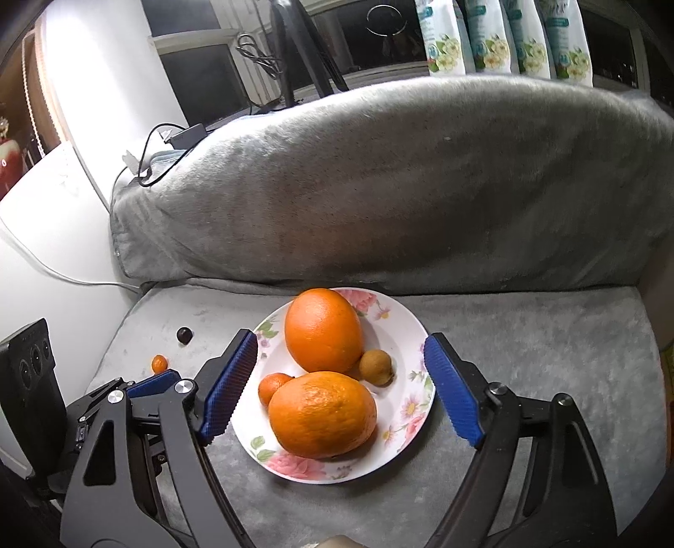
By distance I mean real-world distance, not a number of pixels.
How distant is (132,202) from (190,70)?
64.8 centimetres

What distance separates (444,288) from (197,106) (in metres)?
0.925

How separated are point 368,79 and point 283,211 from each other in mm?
811

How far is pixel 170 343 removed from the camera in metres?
0.314

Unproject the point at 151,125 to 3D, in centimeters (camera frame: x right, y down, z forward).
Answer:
(-44.9, -33.6, 43.0)

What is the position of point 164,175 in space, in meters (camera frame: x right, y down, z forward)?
(-0.220, -0.114, 0.258)

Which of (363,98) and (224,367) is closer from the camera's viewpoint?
(224,367)

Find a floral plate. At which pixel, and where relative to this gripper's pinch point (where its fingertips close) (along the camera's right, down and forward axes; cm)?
[404,332], offset (5.3, 1.9, 7.6)

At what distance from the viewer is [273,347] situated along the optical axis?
0.793 feet

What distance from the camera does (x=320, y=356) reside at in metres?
0.185

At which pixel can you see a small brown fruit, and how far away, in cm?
(375, 368), 18.8 cm

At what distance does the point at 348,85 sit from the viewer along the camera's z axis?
77.2 cm

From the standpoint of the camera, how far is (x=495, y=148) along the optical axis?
140 mm

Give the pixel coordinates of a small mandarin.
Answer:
[271,387]

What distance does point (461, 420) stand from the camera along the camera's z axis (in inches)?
2.72

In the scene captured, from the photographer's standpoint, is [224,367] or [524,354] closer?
[224,367]

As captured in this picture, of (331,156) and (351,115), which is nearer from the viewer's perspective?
(351,115)

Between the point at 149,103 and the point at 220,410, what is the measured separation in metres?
0.698

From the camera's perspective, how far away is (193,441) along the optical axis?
4.8cm

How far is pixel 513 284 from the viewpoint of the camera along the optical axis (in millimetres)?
209
